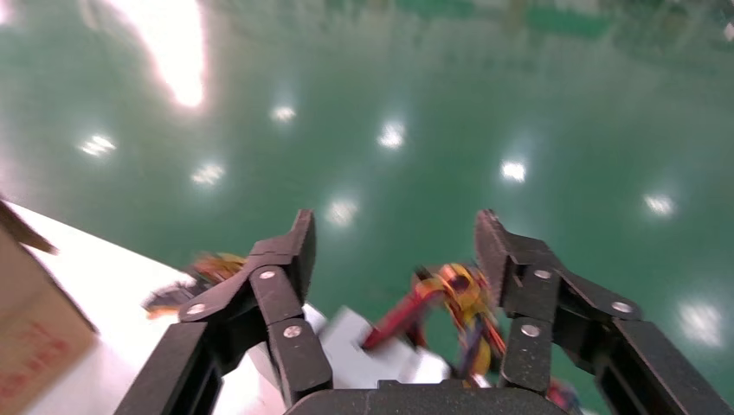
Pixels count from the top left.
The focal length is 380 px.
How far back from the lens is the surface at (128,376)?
45.2cm.
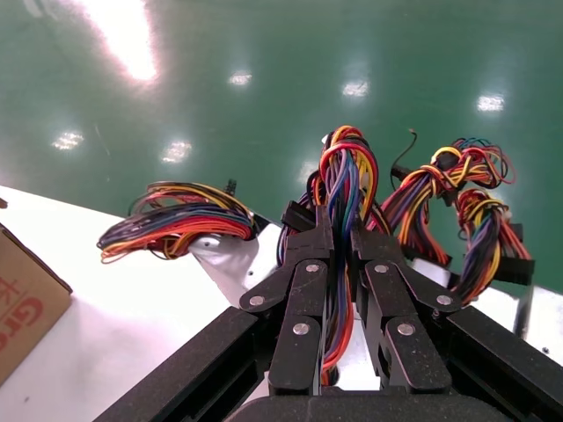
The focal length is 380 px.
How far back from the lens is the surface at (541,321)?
25.5cm.
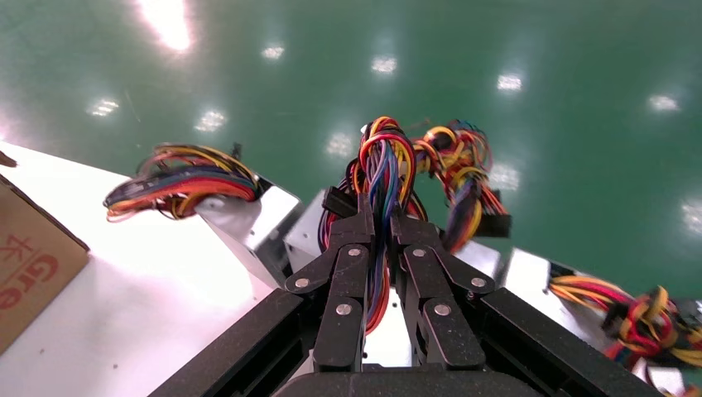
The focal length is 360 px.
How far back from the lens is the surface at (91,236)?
48.1cm.
